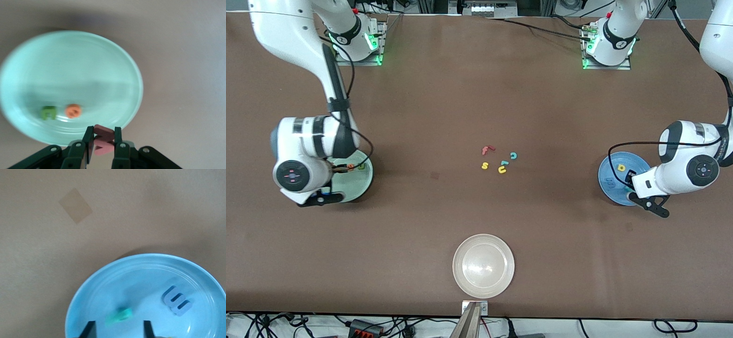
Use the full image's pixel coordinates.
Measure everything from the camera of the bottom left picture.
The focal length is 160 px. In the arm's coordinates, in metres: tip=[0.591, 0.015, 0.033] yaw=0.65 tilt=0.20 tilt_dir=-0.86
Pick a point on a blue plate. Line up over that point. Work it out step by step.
Blue plate: pixel (149, 271)
Where the gripper would land: (120, 310)
Error right in the image ~ 0.035 m
Error up in the image ~ 0.050 m
Image right, in the arm's axes = (cos(yaw), sin(yaw)) = (cos(0.65), sin(0.65)) = (0.796, 0.605)
Image up, in the arm's axes = (-sin(yaw), cos(yaw)) = (-0.605, 0.796)
Move = error right * image right + error up * image up = 0.035 * (0.796, 0.605) + 0.050 * (-0.605, 0.796) = (-0.002, 0.061) m
Goal = tip + move = (0.591, 0.015) + (-0.002, 0.061) = (0.589, 0.076) m
Length of the move = sqrt((-0.002)**2 + 0.061**2) = 0.061 m
Lined up already (within 0.02 m)? 0.061 >= 0.02, so no
